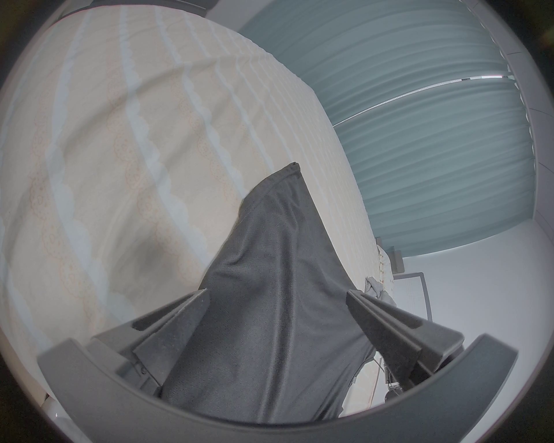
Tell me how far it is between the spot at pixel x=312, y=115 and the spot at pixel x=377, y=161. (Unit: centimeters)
99.0cm

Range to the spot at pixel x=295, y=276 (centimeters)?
18.9cm

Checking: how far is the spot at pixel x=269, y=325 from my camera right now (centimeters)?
14.0cm

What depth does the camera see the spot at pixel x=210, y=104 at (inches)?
5.9in

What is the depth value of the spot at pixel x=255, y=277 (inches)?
5.6in

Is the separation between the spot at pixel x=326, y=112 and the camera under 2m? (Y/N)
Y

